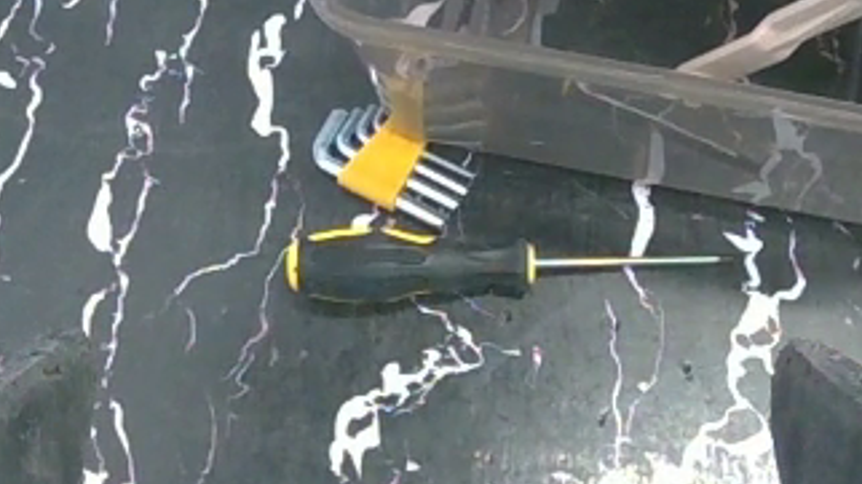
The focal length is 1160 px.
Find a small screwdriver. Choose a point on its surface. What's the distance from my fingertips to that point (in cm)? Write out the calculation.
Where the fingertips would meet: at (426, 363), depth: about 14.9 cm
Small screwdriver: at (352, 266), depth: about 39.1 cm
Ahead = object depth - fingertip depth = 39.1 - 14.9 = 24.2 cm
Right of the fingertips: about -2.9 cm
Down from the fingertips: about -0.4 cm
Straight-line distance = sqrt(ahead^2 + right^2 + down^2) = sqrt(24.2^2 + (-2.9)^2 + (-0.4)^2) = 24.4 cm
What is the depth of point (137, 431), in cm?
39.9
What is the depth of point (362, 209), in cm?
42.4
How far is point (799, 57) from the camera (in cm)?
43.5
